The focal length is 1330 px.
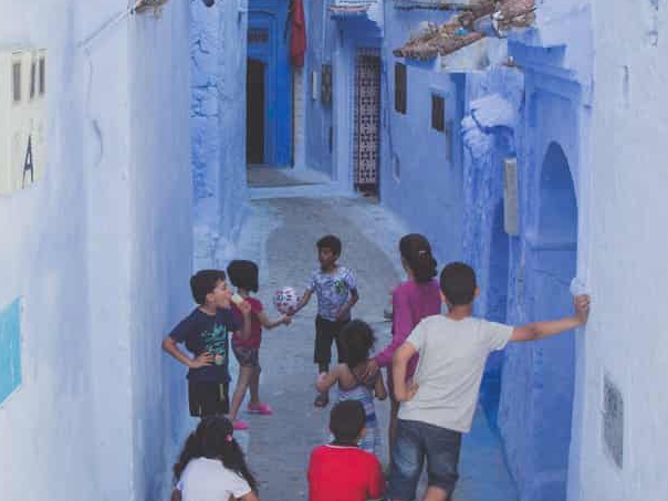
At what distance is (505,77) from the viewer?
1087 cm

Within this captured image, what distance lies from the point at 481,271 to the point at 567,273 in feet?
8.51

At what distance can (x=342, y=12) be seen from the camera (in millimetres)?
21205

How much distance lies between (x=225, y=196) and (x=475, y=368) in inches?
409

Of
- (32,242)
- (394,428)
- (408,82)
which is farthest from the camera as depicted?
(408,82)

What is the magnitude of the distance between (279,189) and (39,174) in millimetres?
17434

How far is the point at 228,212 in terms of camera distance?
16814 mm

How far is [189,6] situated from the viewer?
429 inches

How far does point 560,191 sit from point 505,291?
2.24 m

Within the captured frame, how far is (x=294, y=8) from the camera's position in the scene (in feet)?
82.7

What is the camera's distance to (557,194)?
8396 mm

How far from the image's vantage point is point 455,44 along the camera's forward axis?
9.76 meters

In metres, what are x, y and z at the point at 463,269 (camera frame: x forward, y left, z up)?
(6.20, -0.61, -0.09)

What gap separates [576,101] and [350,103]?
16140mm

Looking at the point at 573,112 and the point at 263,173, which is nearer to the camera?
the point at 573,112

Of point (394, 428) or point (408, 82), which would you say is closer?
point (394, 428)

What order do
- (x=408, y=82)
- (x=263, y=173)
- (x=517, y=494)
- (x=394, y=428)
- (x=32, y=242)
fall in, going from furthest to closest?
(x=263, y=173), (x=408, y=82), (x=517, y=494), (x=394, y=428), (x=32, y=242)

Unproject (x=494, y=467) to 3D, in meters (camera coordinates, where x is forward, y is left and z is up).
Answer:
(9.61, -1.15, -1.54)

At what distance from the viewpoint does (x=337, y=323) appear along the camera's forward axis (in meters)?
9.54

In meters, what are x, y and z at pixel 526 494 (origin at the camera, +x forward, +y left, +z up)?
(8.63, -1.24, -1.56)

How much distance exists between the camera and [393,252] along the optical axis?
16936mm

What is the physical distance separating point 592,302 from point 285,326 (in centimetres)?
677
